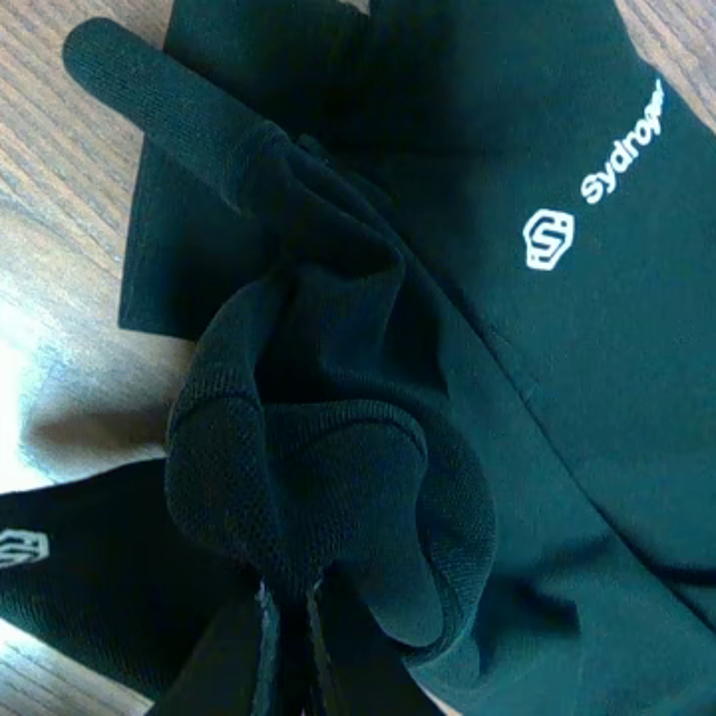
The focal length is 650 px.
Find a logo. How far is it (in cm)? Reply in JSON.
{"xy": [551, 237], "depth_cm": 26.7}
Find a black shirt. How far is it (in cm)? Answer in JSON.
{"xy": [647, 398], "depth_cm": 29.0}
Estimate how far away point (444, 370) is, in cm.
25.0
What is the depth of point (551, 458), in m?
0.277
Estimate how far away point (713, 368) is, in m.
0.299
